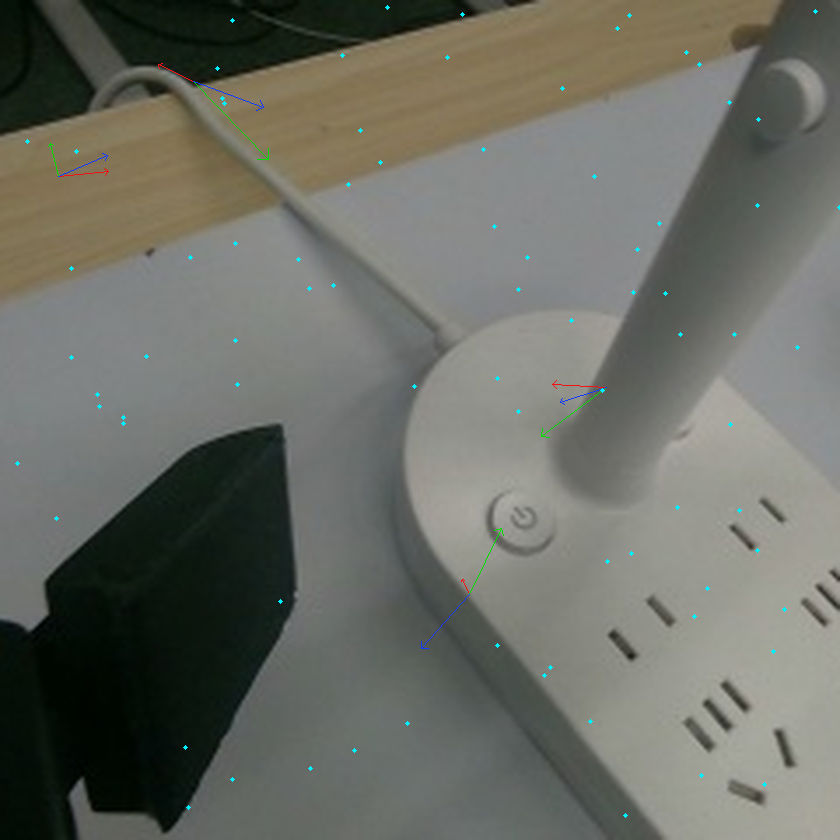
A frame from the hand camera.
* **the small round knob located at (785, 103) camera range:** 10 centimeters
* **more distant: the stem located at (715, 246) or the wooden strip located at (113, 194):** the wooden strip
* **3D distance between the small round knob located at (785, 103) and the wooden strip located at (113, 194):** 26 centimeters
